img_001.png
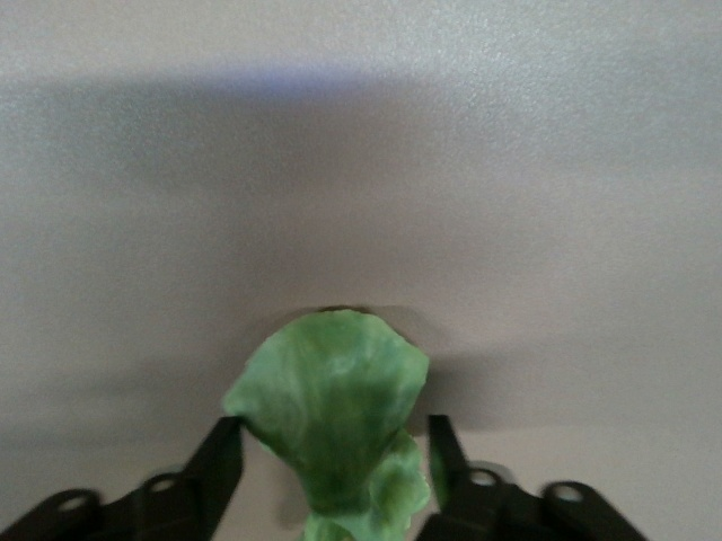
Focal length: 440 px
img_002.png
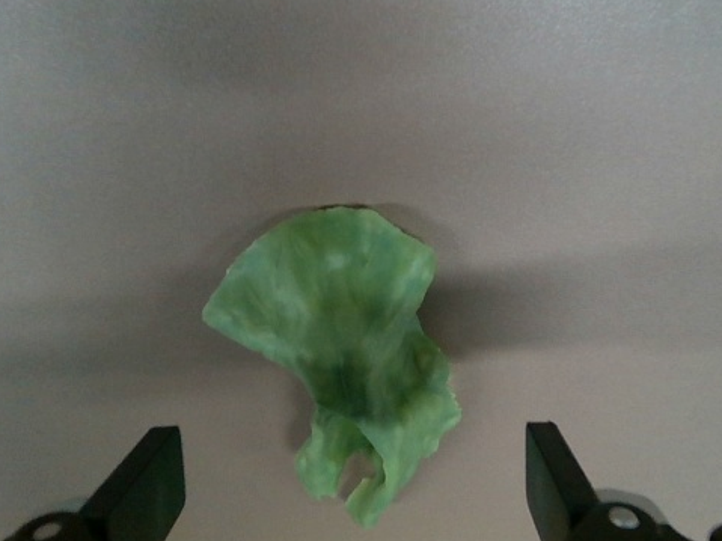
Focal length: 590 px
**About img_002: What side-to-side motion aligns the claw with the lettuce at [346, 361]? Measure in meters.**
0.004 to the left

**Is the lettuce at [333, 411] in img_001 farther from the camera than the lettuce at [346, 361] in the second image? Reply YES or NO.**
NO

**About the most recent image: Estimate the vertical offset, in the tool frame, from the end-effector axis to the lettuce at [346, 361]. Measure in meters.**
0.012 up

